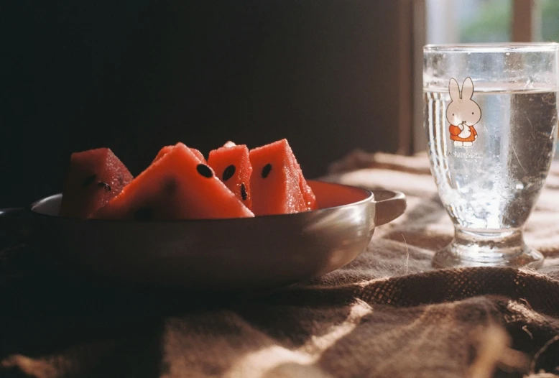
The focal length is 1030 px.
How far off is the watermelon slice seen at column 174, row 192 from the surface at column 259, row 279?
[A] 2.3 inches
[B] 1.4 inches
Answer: A
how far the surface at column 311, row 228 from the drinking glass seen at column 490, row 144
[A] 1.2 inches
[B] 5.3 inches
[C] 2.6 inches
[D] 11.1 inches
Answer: B
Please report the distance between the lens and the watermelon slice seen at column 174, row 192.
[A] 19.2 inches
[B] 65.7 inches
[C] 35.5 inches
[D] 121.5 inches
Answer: A
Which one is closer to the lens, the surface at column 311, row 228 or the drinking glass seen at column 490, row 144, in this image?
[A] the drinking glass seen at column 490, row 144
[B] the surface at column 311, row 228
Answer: B
